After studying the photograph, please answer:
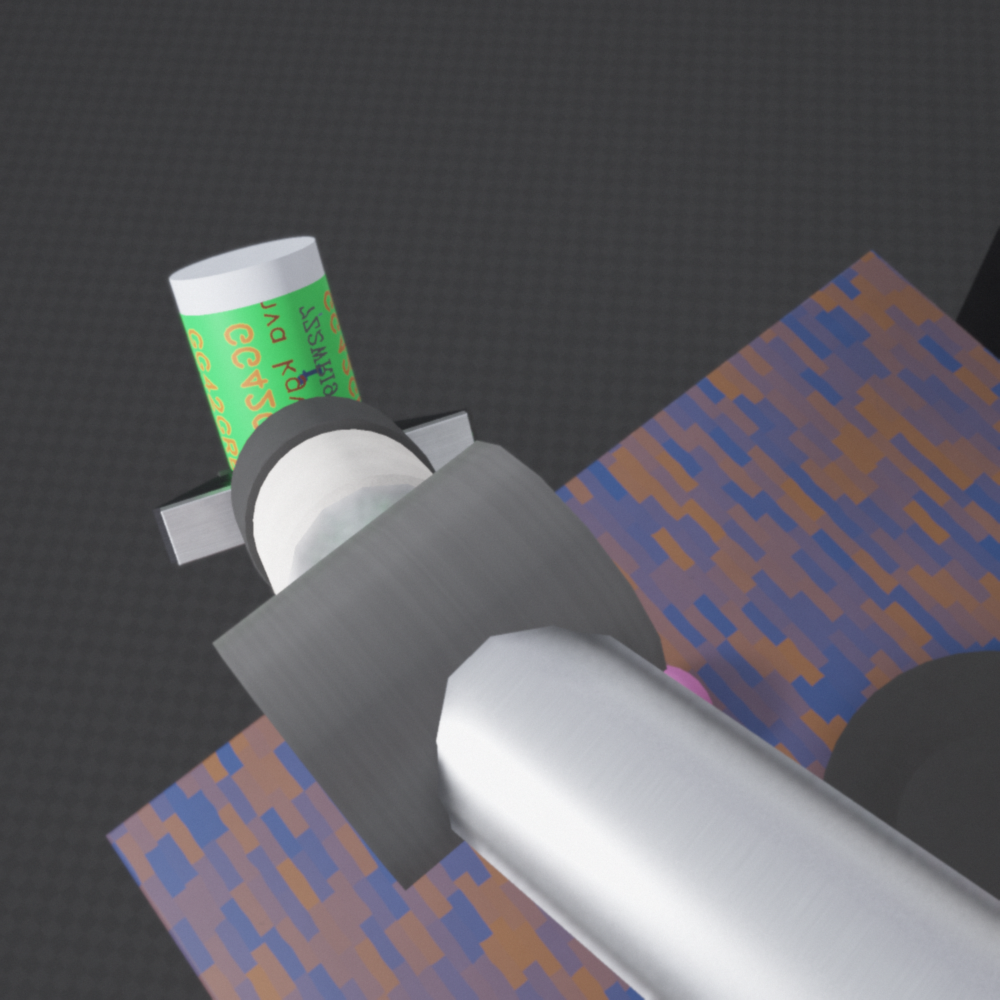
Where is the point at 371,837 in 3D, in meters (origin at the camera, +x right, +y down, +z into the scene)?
(-0.032, 0.084, 0.328)

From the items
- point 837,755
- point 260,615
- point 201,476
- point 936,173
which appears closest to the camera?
point 260,615

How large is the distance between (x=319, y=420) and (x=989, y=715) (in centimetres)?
53.2

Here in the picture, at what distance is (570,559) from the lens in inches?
13.36

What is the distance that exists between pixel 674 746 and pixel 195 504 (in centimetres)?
28.1

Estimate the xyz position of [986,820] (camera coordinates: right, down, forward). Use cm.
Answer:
(29.8, 19.7, 81.0)

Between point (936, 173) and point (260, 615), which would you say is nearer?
point (260, 615)

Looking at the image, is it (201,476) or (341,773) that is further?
(201,476)

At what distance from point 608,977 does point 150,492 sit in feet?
3.365

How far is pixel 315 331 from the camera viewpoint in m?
0.561

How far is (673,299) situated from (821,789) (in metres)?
1.444

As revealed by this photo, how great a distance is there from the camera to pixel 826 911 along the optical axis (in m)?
0.272

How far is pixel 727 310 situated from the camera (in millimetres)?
1688

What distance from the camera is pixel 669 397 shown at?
164.2 cm

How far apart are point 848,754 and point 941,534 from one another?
0.571 ft

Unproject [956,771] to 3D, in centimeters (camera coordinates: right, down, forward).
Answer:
(28.5, 16.9, 82.3)

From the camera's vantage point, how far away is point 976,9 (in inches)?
73.23

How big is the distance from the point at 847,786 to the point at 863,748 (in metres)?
0.026

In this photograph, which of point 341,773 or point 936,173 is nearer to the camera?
point 341,773

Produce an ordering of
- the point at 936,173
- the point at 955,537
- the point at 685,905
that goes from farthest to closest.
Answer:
the point at 936,173 > the point at 955,537 > the point at 685,905

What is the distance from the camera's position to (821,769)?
2.734ft

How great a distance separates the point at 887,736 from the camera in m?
0.826

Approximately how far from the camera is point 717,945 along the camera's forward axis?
27.9cm
